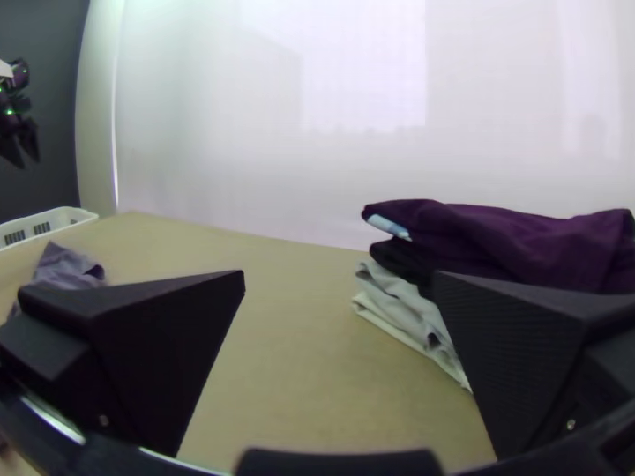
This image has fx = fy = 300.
How far from the camera would you say point (312, 130) is (metres)? Just the number. Answer: 0.694
Compute the depth of point (218, 269) in camera coordinates. [metres] Just the number. Answer: 0.507
Tell me: point (359, 289) or point (589, 222), which is nearer the camera? Answer: point (589, 222)
Please determine whether point (153, 241) is closer to the camera than point (474, 110). Answer: Nope.
